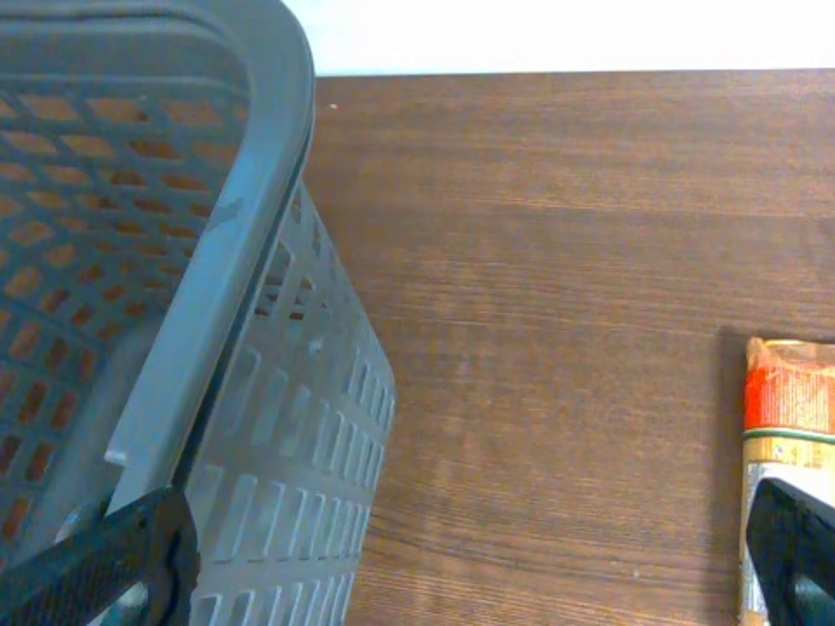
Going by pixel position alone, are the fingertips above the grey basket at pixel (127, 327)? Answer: No
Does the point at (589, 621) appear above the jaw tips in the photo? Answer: No
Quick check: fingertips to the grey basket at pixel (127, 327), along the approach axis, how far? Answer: 31.8 cm
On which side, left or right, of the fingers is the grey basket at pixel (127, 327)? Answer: Left
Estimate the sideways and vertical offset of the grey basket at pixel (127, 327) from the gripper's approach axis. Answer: 27.2 cm to the left; 13.0 cm down
